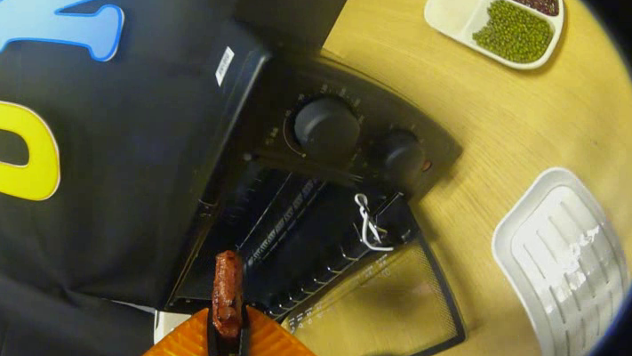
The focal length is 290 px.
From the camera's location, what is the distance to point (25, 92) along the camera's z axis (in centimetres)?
32.7

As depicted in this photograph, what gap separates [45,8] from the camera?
0.251m

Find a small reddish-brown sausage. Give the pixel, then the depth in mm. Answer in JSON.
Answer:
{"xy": [228, 293], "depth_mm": 109}

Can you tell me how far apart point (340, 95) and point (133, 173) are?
1.666 ft

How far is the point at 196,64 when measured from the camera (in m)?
0.443

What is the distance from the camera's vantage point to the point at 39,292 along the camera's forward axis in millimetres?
461

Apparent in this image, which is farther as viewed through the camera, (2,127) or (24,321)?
(24,321)

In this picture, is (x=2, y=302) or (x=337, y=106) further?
(x=2, y=302)

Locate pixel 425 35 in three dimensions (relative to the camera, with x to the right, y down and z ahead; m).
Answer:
(0.139, -0.178, 0.275)

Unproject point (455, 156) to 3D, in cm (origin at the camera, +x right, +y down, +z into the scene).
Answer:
(12.1, -2.1, 22.4)

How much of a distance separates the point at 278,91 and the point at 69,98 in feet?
1.689

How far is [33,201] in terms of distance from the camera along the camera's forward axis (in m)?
0.420

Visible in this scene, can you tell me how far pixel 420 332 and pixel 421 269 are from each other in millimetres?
63

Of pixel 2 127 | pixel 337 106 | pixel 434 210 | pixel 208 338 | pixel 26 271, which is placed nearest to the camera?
pixel 208 338

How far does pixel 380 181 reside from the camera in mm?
203

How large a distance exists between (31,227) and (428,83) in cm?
84.0

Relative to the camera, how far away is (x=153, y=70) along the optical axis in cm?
42.2

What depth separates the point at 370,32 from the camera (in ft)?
1.201
